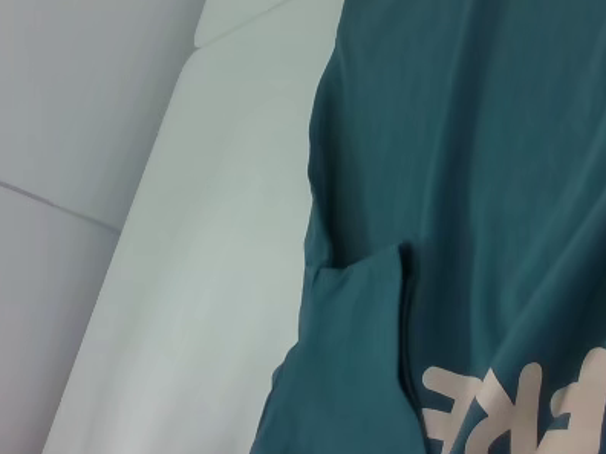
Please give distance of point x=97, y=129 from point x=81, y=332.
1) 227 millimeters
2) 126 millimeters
1
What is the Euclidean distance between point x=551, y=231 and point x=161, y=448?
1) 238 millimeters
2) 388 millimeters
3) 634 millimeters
2
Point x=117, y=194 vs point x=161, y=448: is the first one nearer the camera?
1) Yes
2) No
2
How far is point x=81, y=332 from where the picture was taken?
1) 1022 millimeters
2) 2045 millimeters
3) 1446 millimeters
1
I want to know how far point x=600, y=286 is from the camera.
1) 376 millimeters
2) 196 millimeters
1
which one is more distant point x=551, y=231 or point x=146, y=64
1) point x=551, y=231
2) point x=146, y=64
2
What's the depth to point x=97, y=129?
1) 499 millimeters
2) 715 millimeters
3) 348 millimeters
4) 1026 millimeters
4
